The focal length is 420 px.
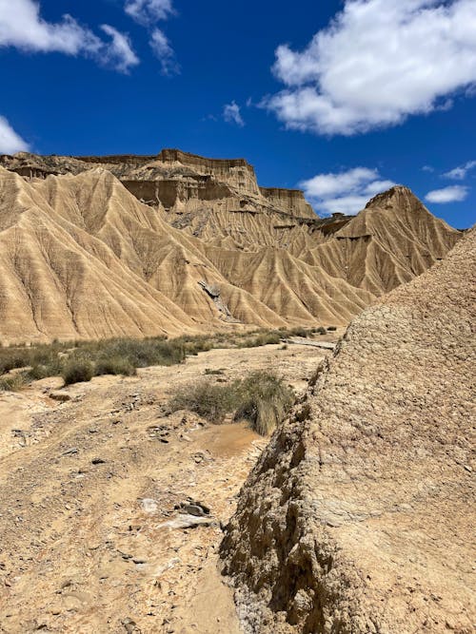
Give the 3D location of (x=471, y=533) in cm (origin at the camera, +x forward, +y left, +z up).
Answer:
(259, -144, -134)

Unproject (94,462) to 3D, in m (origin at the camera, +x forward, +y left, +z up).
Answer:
(6.82, 2.32, -2.36)

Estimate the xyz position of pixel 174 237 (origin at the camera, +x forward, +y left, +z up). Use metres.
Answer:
(61.53, 9.27, 11.71)

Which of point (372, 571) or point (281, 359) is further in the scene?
point (281, 359)

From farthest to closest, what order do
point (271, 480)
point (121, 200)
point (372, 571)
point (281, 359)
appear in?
point (121, 200) → point (281, 359) → point (271, 480) → point (372, 571)

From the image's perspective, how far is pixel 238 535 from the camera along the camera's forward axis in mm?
3656

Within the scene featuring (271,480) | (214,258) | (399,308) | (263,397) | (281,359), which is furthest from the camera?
(214,258)

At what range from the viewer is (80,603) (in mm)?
3699

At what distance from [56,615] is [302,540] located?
95.4 inches

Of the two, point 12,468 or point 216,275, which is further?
point 216,275

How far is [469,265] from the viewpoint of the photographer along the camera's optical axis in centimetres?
443

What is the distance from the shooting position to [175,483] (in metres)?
5.92

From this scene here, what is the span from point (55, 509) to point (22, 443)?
365 centimetres

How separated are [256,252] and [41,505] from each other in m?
66.8

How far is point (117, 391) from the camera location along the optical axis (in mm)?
11875

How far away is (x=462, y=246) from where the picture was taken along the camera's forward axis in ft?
15.8

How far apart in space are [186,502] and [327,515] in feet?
10.0

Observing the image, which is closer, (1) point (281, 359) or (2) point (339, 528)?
(2) point (339, 528)

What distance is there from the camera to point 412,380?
143 inches

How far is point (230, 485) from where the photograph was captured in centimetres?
566

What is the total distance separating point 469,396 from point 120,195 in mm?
60380

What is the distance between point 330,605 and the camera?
7.44 ft

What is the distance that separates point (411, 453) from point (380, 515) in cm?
61
